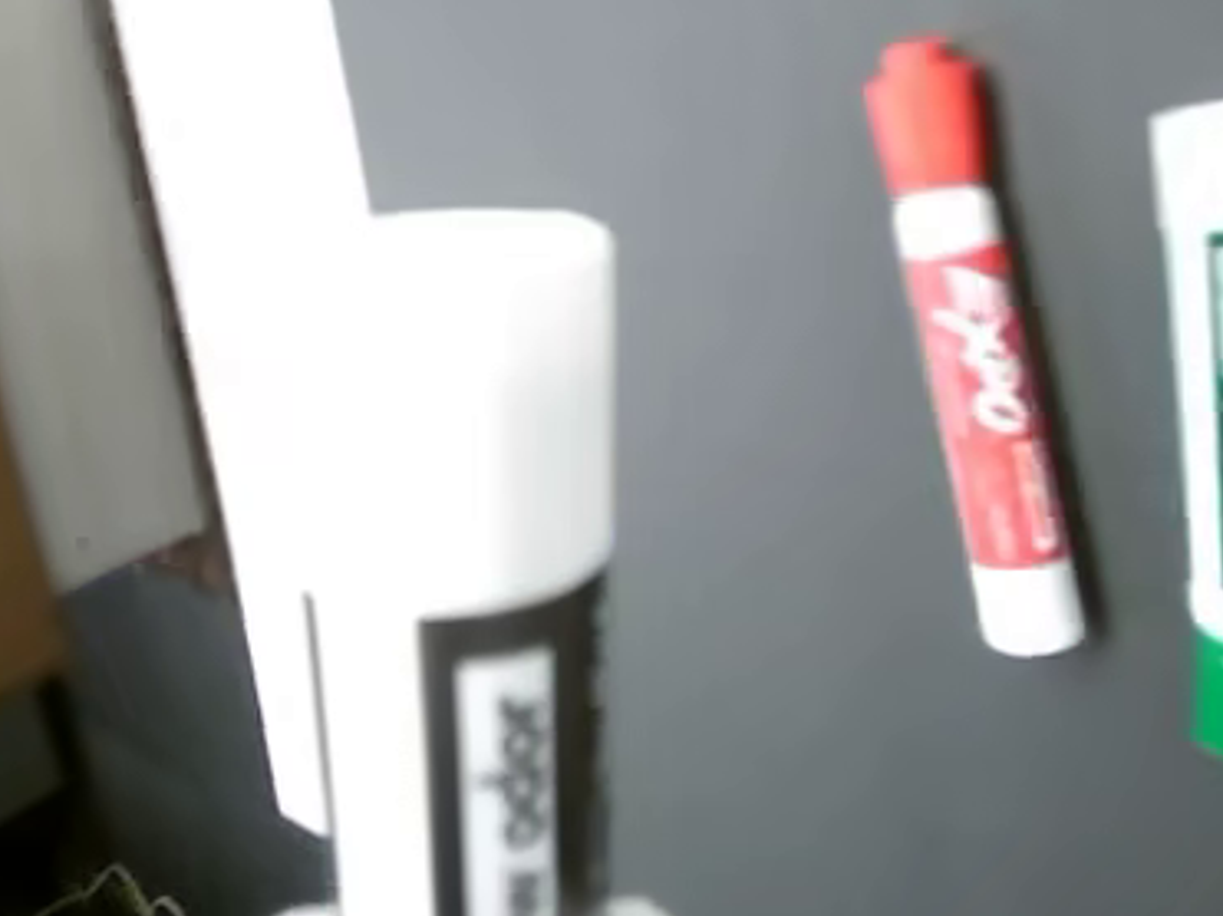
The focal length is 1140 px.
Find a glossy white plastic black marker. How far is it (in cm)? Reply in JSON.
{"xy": [463, 410], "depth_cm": 7.1}
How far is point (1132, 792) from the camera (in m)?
0.243
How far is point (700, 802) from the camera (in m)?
0.329
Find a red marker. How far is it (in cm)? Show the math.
Position in the image: (924, 126)
Endpoints: (913, 40), (1032, 655)
Size in pixels = √((1032 − 913)² + (655 − 40)²) = 626 px
True size ≈ 12.2 cm
Distance = focal length × true size ÷ size in pixels = 1140 × 12.2 ÷ 626 = 22.2 cm
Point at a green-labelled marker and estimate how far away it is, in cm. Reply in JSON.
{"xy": [1218, 153], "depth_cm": 18.7}
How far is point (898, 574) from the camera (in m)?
0.265
